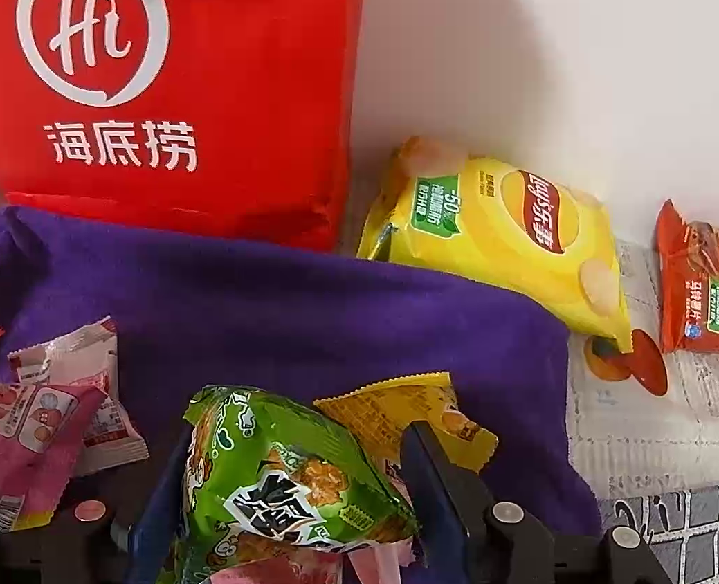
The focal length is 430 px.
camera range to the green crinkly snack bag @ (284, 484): 7.7 cm
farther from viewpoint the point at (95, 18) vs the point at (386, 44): the point at (386, 44)
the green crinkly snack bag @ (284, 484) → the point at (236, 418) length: 1.9 cm
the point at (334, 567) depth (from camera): 13.4 cm
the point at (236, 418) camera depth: 8.7 cm
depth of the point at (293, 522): 7.6 cm
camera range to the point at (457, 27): 22.1 cm
